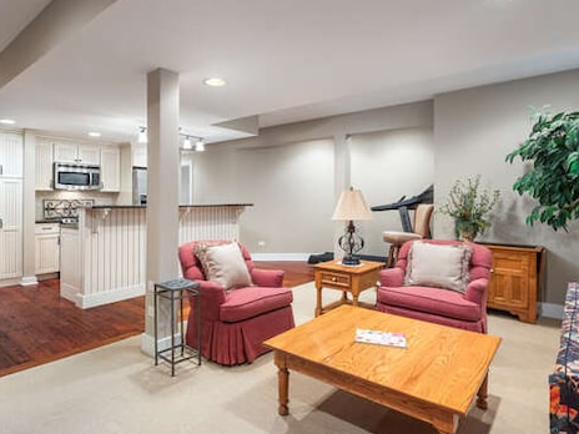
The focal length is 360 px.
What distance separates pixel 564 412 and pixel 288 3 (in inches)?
78.9

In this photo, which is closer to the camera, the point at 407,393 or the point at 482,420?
the point at 407,393

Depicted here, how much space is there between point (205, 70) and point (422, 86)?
9.51 ft

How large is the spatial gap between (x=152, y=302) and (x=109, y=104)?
7.60ft

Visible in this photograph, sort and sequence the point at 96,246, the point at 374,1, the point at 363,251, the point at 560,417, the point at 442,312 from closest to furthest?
the point at 560,417 < the point at 374,1 < the point at 442,312 < the point at 96,246 < the point at 363,251

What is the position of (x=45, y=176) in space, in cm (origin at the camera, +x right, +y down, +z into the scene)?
(-383, -63, 531)

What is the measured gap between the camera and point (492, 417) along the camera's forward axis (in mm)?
2208

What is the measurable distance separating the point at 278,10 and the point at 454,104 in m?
3.31

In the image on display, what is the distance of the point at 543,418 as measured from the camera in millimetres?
2207

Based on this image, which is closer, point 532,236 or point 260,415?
point 260,415

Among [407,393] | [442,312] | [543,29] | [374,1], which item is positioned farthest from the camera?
[442,312]

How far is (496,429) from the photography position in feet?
6.86

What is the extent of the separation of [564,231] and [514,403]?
8.07 ft

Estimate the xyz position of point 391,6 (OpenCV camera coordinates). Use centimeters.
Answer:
(55, -116, 205)

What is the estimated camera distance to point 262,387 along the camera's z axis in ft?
7.84

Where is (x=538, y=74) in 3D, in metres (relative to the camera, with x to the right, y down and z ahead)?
(2.60, -1.52, 4.13)

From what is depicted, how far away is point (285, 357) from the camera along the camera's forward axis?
2.04m

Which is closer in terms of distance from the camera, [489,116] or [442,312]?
[442,312]

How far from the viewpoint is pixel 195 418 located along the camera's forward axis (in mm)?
2023

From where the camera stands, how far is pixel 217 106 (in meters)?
4.04

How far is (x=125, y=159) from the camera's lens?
6.34 metres

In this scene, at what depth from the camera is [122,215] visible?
169 inches

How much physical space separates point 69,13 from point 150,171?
118 cm
